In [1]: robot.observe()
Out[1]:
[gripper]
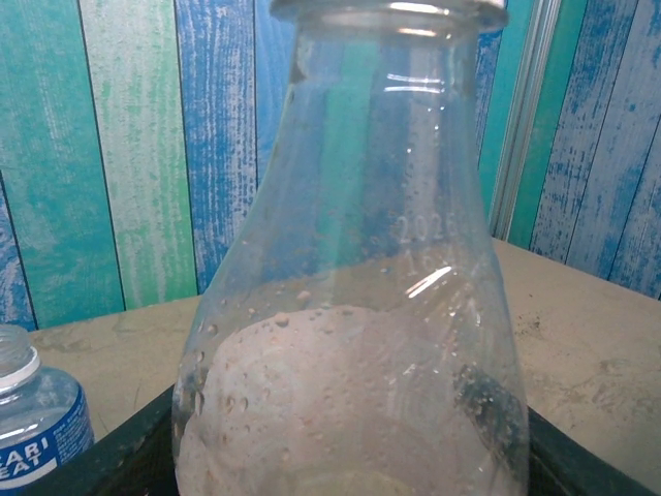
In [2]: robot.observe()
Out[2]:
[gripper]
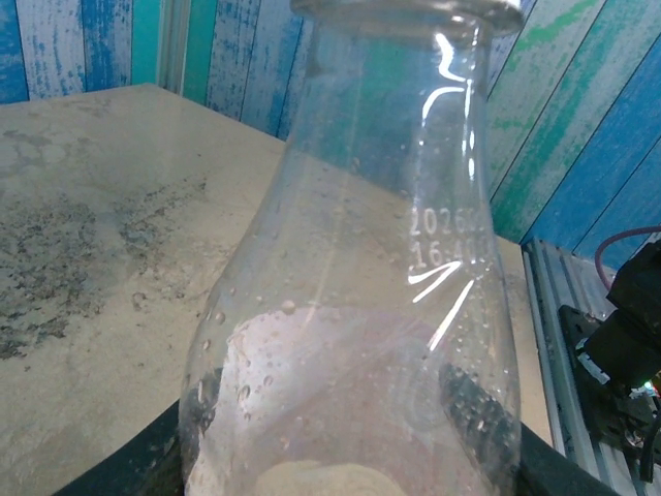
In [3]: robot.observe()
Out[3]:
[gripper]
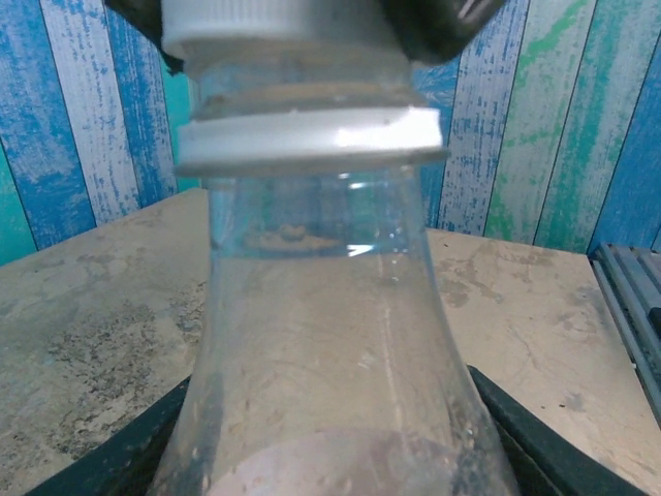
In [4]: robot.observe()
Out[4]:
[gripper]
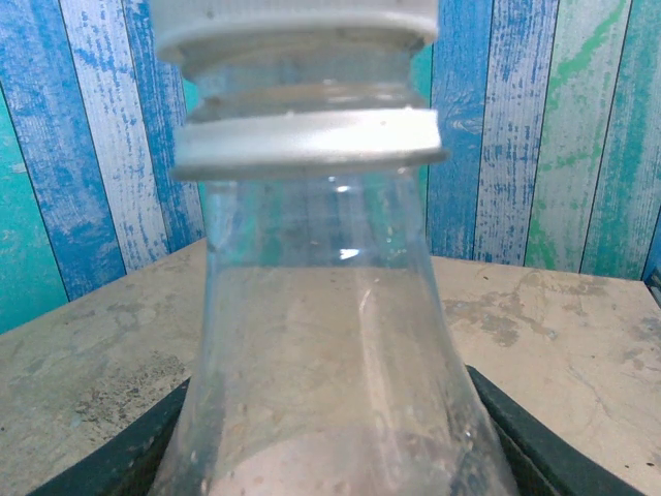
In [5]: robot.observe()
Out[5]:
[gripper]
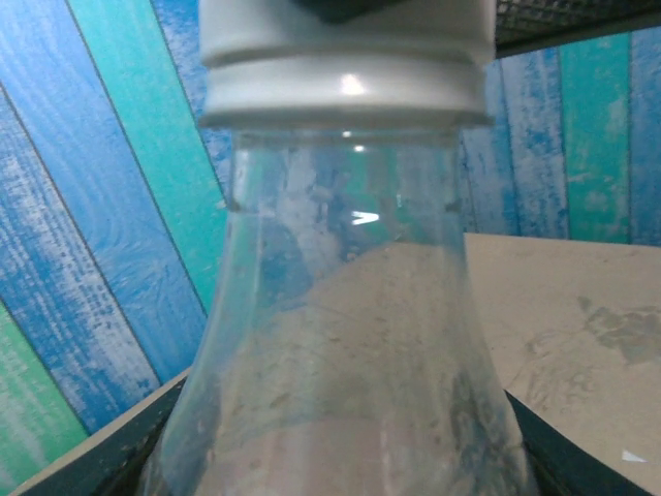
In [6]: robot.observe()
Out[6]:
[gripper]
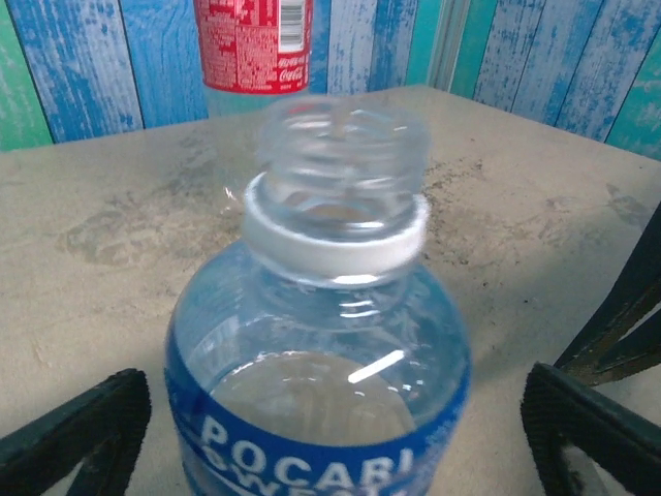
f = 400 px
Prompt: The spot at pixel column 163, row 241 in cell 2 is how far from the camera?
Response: 0.389 metres

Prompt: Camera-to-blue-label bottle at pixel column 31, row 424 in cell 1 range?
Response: 0.191 metres

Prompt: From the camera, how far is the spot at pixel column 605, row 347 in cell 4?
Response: 0.406 metres

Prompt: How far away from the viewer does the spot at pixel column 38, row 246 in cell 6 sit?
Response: 0.276 metres

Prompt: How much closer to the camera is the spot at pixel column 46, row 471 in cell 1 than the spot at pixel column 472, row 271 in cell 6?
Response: 0.101 metres

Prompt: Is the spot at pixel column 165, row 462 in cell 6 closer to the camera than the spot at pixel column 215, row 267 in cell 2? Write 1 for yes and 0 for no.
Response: 1

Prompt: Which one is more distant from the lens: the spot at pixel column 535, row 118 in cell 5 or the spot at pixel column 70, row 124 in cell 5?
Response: the spot at pixel column 535, row 118 in cell 5

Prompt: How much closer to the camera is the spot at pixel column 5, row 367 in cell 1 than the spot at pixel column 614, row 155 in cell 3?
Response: 0.393 metres

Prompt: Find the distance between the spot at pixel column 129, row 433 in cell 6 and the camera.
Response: 0.087 metres

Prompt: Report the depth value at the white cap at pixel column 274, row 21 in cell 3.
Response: 0.047 metres

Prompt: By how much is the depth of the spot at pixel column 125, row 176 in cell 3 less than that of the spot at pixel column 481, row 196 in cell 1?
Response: 0.176 metres

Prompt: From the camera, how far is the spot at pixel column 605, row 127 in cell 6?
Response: 0.607 metres

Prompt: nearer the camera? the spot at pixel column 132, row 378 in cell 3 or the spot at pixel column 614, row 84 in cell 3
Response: the spot at pixel column 132, row 378 in cell 3

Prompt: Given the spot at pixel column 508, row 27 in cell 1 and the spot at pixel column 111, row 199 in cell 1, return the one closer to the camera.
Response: the spot at pixel column 111, row 199 in cell 1

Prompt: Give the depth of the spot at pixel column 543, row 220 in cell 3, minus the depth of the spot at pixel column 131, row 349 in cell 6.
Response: 0.439 metres

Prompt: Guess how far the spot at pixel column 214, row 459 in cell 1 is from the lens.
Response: 0.067 metres

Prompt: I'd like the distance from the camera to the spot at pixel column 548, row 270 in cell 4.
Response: 0.583 metres

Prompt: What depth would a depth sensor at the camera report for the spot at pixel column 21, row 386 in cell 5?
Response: 0.434 metres

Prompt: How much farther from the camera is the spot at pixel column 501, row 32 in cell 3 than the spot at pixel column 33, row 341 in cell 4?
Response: 0.124 metres

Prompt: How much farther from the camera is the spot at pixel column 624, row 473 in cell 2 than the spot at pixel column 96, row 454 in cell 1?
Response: 0.270 metres

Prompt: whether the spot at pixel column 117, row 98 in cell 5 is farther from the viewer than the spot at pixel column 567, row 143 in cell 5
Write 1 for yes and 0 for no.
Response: 0

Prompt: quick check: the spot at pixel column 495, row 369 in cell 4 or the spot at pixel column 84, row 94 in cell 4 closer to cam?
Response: the spot at pixel column 495, row 369 in cell 4

